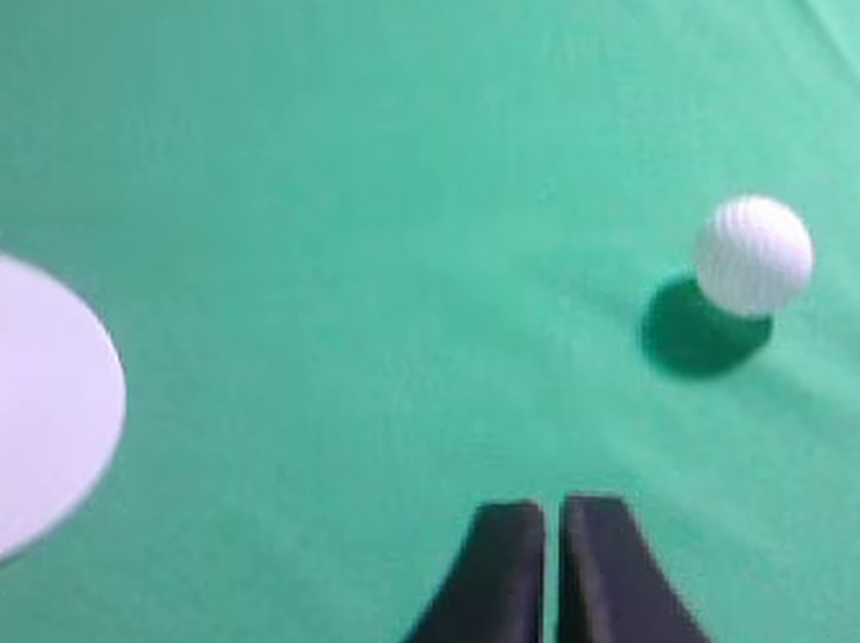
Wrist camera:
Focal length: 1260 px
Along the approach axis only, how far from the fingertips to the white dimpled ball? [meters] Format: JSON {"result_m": 0.279}
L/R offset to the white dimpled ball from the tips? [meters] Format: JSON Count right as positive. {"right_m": 0.065}
